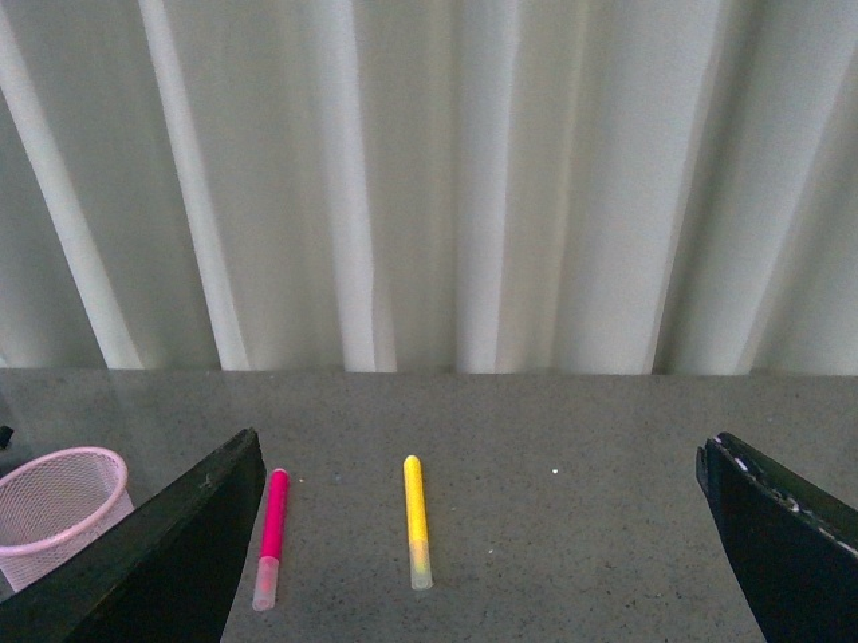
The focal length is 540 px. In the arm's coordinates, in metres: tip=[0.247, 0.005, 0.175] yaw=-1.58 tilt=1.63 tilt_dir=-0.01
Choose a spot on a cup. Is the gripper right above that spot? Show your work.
Cup: at (59, 508)
Going straight down, the gripper lands: below the picture
Error right in the picture ≈ -0.286 m
Error up in the picture ≈ 0.203 m
Picture right, in the arm's axes = (cos(yaw), sin(yaw)) = (cos(-1.58), sin(-1.58)) = (-0.009, -1.000)
Picture up, in the arm's axes = (-sin(yaw), cos(yaw)) = (1.000, -0.009)
Move = error right · picture right + error up · picture up = -0.286 · (-0.009, -1.000) + 0.203 · (1.000, -0.009) = (0.206, 0.284) m
New position = tip + move = (0.247, 0.005) + (0.206, 0.284) = (0.453, 0.289) m
Distance to move = √(0.206² + 0.284²) = 0.351 m
Lined up (within 0.02 m)? 0.351 ≥ 0.02, so no
